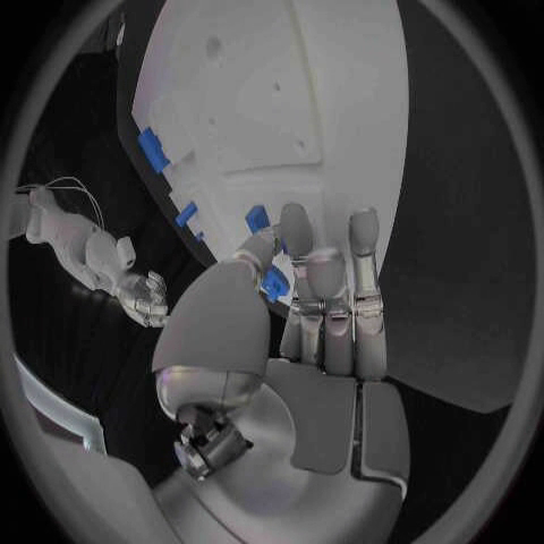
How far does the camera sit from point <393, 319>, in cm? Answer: Somewhere near 16.0 centimetres.
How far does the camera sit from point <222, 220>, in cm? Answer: Somewhere near 21.3 centimetres.
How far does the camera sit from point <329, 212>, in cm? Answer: Somewhere near 12.3 centimetres.
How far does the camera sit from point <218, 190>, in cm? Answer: Somewhere near 17.7 centimetres.
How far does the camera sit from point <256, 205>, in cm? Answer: Somewhere near 15.1 centimetres.
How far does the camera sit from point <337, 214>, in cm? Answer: Somewhere near 12.1 centimetres.
